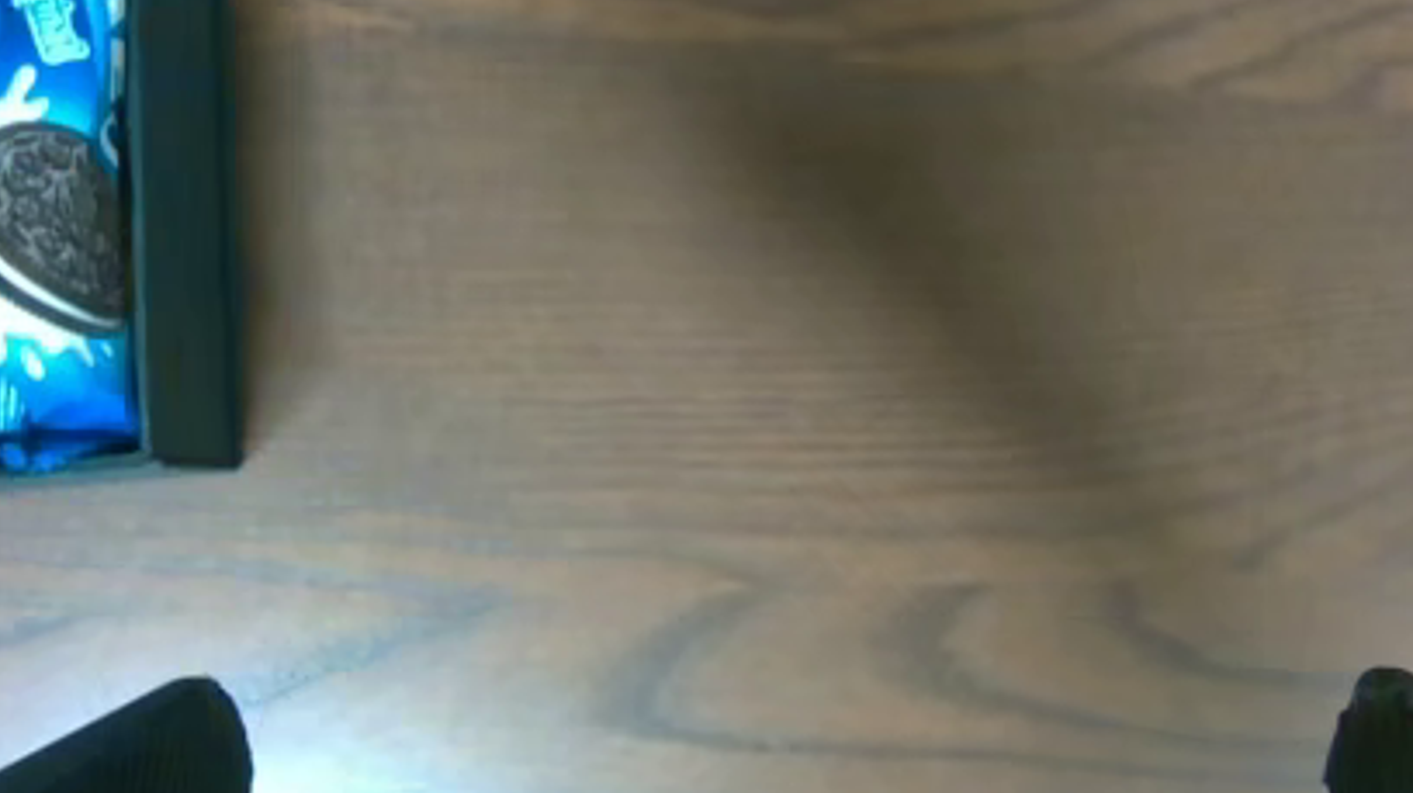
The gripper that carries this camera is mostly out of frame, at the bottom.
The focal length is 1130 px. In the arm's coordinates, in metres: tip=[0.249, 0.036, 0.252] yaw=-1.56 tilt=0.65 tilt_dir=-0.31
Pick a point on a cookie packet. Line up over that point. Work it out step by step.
Cookie packet: at (15, 403)
Spot straight below the gripper: (583, 607)
Offset right in the image ≈ -0.125 m
Offset up in the image ≈ 0.046 m
Image right, in the arm's axes = (cos(yaw), sin(yaw)) = (cos(-1.56), sin(-1.56)) = (0.011, -1.000)
Image up, in the arm's axes = (-sin(yaw), cos(yaw)) = (1.000, 0.011)
Move = offset right × image right + offset up × image up = -0.125 × (0.011, -1.000) + 0.046 × (1.000, 0.011) = (0.045, 0.126) m
Target = tip + move = (0.249, 0.036) + (0.045, 0.126) = (0.294, 0.162) m
Distance to move = √(0.045² + 0.126²) = 0.134 m
Lined up already (within 0.02 m)? 0.134 ≥ 0.02, so no
